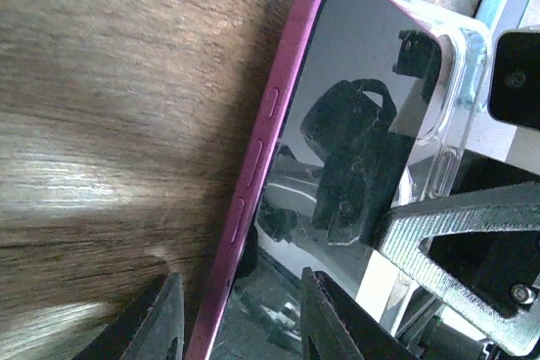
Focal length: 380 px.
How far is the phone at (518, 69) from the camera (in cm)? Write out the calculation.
Real size ~ 4.4 cm
Endpoints: (518, 29), (518, 124)
Apparent size = 124 - 29 = 95 px
Depth = focal length * real size / apparent size = 380 * 4.4 / 95 = 17.6 cm
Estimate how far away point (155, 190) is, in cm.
8.3
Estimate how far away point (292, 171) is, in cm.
9.6
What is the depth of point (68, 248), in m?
0.072
